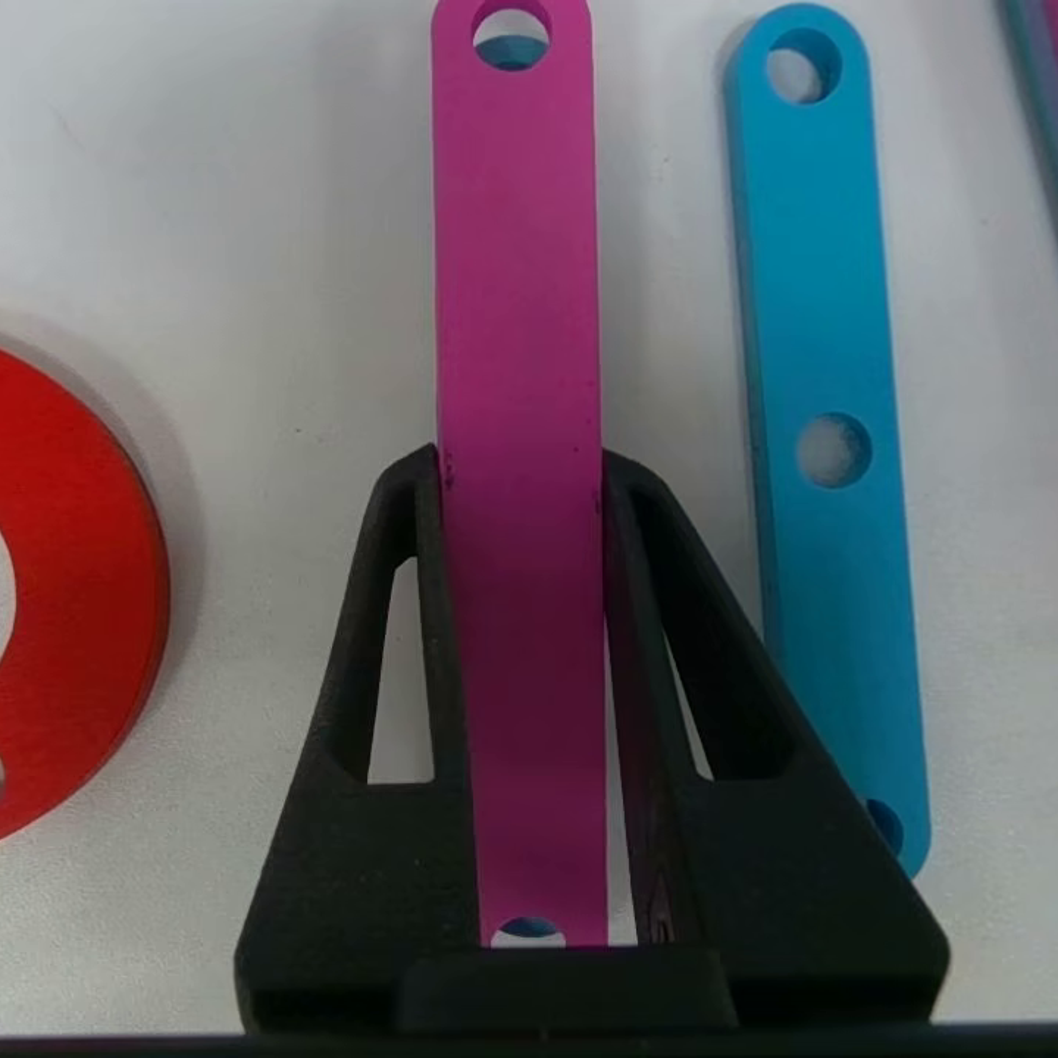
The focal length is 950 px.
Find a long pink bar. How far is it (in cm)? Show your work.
Location: (516, 181)
Edge pixels: (443, 474), (602, 471)
Span in pixels = sqrt((602 - 443)^2 + (474 - 471)^2) = 159 px
True span: about 1.8 cm
Depth = focal length * true span / span in pixels = 950 * 1.8 / 159 = 10.8 cm
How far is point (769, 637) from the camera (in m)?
0.12
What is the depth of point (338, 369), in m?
0.13
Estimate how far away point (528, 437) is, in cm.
11.1
